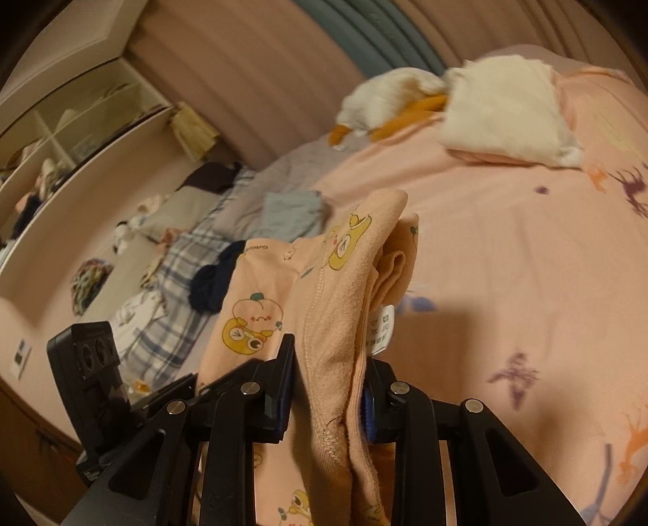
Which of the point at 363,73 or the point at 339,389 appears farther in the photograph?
the point at 363,73

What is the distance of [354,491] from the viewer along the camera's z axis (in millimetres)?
70

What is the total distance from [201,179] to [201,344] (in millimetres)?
1040

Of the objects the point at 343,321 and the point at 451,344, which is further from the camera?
the point at 451,344

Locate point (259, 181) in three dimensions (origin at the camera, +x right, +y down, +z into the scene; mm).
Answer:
(-314, -468, 1102)

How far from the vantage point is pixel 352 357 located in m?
0.087

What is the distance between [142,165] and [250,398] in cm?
160.7

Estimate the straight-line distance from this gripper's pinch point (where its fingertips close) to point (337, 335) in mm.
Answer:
45

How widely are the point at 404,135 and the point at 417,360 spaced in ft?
1.665

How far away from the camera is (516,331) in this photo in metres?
0.171

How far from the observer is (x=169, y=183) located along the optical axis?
118.1cm

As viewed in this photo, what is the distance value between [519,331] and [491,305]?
0.139ft

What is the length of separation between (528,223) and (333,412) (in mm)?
305

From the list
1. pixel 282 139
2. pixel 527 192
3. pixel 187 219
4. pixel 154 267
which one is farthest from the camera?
pixel 282 139

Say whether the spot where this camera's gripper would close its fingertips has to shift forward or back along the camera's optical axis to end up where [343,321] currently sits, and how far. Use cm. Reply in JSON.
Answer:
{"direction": "back", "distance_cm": 4.1}

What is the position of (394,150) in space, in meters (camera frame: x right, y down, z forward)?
(0.170, -0.313, 0.533)

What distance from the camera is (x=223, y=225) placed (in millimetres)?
972

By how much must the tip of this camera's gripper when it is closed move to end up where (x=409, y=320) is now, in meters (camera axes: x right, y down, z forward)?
(0.095, 0.012, 0.140)

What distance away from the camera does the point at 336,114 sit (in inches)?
45.74

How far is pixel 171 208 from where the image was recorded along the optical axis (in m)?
1.079

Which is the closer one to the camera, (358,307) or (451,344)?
(358,307)

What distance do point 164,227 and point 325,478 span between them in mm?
1251

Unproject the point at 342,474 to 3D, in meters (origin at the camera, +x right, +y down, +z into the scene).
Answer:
(0.007, 0.075, 0.073)

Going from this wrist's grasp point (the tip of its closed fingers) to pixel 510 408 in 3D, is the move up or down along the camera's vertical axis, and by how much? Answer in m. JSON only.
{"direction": "down", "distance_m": 0.066}

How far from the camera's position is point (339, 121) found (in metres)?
1.020

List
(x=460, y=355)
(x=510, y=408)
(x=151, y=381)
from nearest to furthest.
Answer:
1. (x=510, y=408)
2. (x=460, y=355)
3. (x=151, y=381)

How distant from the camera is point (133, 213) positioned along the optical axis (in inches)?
40.41
